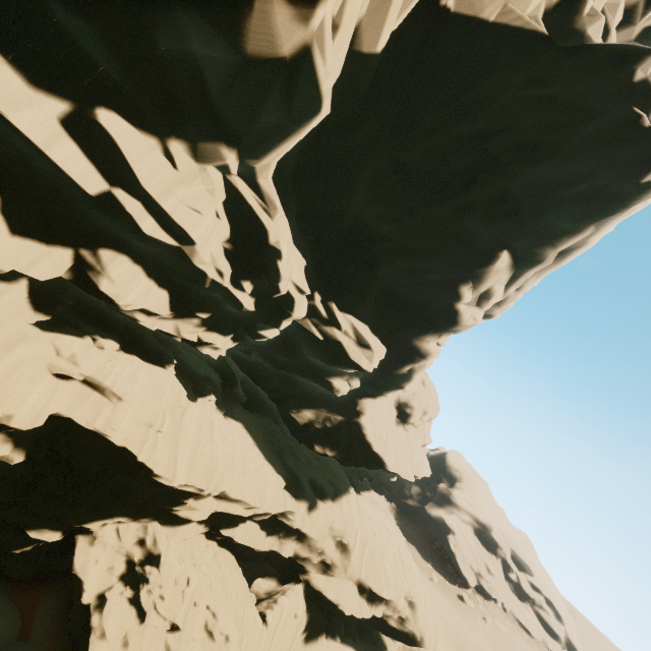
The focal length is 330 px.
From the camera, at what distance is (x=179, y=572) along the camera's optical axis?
13430mm

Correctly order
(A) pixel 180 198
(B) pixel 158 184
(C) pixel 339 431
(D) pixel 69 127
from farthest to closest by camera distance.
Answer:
(C) pixel 339 431, (A) pixel 180 198, (B) pixel 158 184, (D) pixel 69 127

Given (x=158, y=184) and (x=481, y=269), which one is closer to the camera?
(x=158, y=184)

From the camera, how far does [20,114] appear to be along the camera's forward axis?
564cm

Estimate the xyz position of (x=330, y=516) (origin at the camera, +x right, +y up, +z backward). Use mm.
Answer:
(338, -14062, -24000)

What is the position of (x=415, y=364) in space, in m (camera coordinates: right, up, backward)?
(6.97, -3.03, -25.22)

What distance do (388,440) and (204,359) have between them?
15.3 meters

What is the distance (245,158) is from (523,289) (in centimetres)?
2422

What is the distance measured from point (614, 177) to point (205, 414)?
25554mm

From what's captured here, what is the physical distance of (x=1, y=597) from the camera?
12125 millimetres

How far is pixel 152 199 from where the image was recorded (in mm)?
8211

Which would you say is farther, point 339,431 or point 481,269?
point 339,431

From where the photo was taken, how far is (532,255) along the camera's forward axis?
22.4 m

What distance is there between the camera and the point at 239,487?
1711cm

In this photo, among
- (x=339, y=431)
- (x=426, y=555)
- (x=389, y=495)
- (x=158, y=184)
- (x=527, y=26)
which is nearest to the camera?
(x=158, y=184)

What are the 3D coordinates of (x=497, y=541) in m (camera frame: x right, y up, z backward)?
(34.79, -43.62, -65.69)

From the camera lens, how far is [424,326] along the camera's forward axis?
76.2 ft

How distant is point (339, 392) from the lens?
79.6 ft

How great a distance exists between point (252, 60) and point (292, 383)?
2226 cm

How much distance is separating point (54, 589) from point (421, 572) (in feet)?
190

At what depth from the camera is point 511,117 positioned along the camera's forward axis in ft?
52.9

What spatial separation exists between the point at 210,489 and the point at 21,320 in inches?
382
